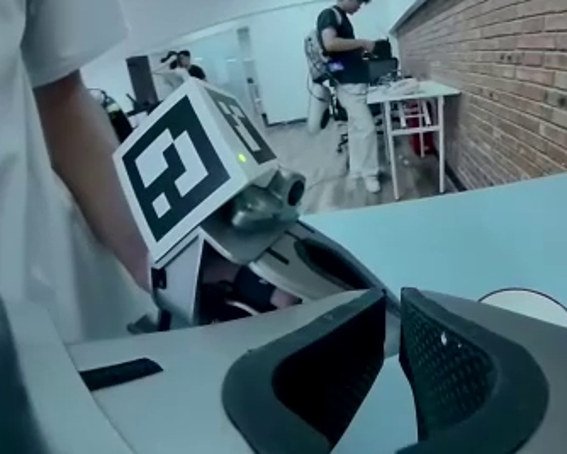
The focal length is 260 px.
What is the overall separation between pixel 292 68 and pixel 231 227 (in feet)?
13.893

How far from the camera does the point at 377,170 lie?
183.4cm

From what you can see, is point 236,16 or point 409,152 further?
point 236,16

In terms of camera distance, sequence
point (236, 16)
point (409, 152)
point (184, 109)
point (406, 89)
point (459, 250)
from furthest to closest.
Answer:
point (236, 16), point (409, 152), point (406, 89), point (459, 250), point (184, 109)

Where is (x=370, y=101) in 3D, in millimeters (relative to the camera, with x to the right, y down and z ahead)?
(479, -746, 1346)

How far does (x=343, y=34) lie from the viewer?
4.728ft

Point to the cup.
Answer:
[523,308]

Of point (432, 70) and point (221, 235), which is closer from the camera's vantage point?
point (221, 235)

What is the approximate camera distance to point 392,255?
12.91 inches

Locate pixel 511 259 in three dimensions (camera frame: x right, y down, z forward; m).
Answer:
(0.265, 0.055, 0.231)

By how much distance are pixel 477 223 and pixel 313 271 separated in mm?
300

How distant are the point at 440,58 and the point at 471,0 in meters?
0.694

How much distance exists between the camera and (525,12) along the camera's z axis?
0.374m

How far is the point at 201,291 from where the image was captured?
0.139 m

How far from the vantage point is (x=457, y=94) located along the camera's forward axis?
115.0cm

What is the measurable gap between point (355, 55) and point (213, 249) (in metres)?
1.857

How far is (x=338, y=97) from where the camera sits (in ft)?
5.468

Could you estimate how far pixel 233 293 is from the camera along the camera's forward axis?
14.8 centimetres
